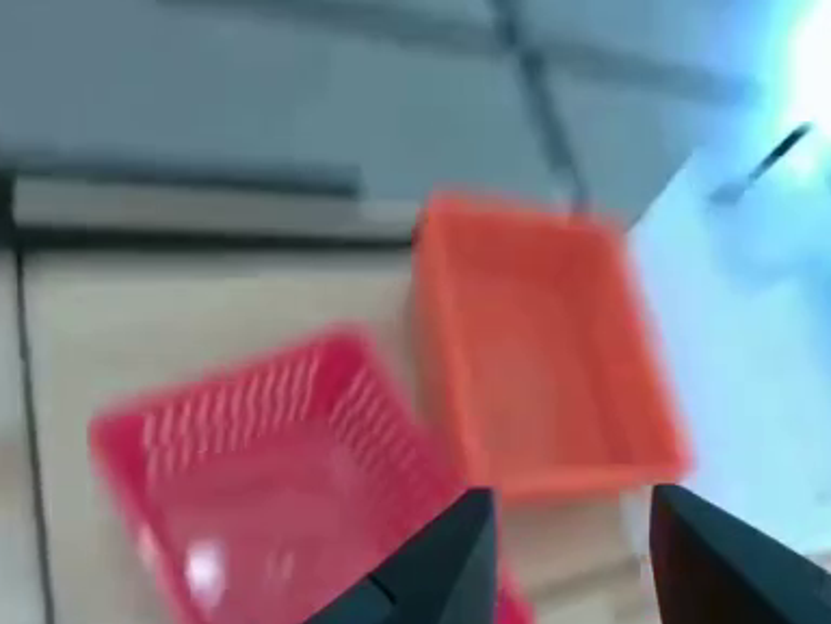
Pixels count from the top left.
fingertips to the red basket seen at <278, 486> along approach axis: 0.191 m
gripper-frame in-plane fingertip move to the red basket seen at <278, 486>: 0.117 m left, then 0.093 m down
